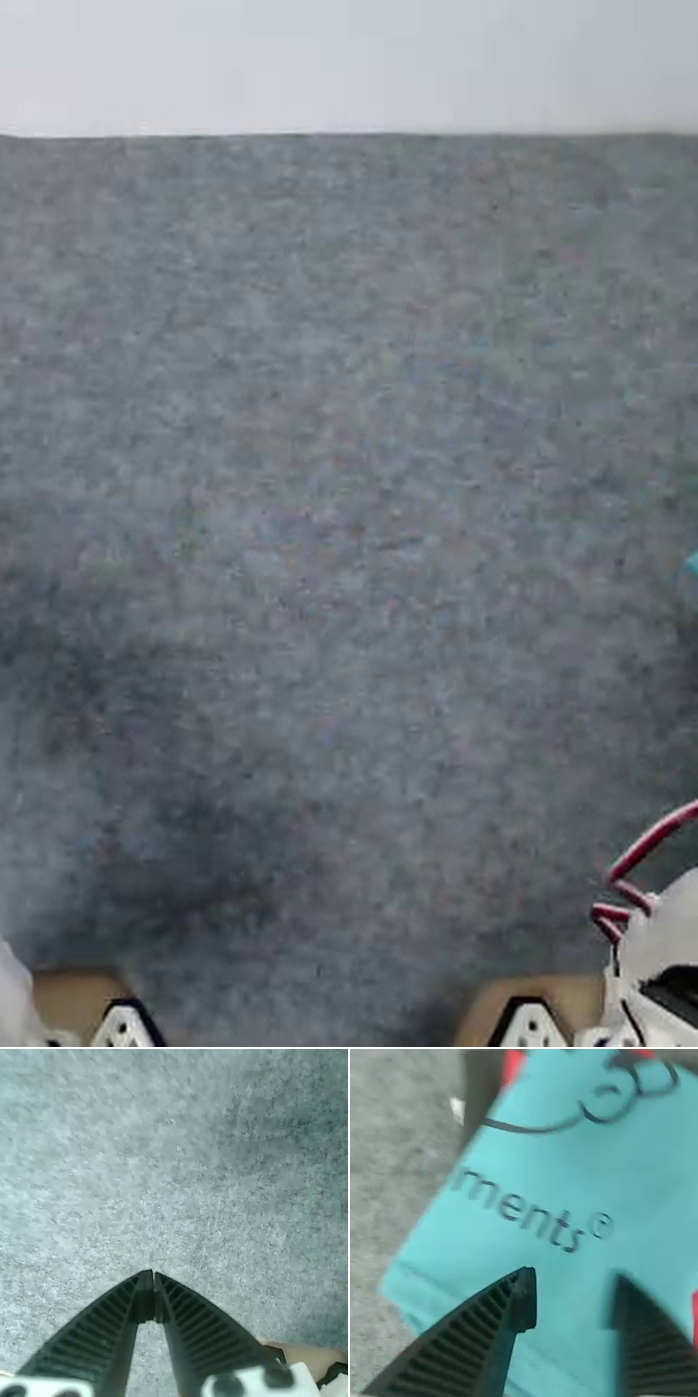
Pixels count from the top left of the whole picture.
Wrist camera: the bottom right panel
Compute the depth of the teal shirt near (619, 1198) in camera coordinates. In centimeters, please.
roughly 19.8 centimetres
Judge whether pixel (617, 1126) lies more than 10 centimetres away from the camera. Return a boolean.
true
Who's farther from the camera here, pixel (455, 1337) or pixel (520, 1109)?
pixel (520, 1109)
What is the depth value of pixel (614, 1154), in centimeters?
roughly 19.9 centimetres
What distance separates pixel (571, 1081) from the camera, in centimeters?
roughly 20.2 centimetres
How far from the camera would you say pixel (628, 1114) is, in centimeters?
roughly 19.9 centimetres
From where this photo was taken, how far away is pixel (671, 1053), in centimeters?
roughly 25.6 centimetres
